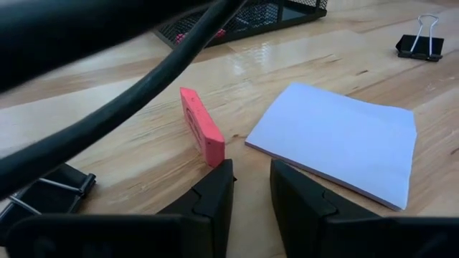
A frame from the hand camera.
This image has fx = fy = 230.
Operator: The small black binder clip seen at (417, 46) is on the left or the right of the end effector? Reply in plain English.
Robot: Right for the small black binder clip seen at (417, 46).
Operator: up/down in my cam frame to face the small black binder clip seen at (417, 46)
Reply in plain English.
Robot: Shift up, then it points at the small black binder clip seen at (417, 46).
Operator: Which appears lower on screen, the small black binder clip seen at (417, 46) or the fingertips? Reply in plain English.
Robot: The fingertips are lower in the photo.
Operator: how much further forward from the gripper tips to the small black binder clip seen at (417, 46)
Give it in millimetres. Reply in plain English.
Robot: About 95 mm along the axis.
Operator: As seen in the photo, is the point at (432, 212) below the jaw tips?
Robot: Yes.
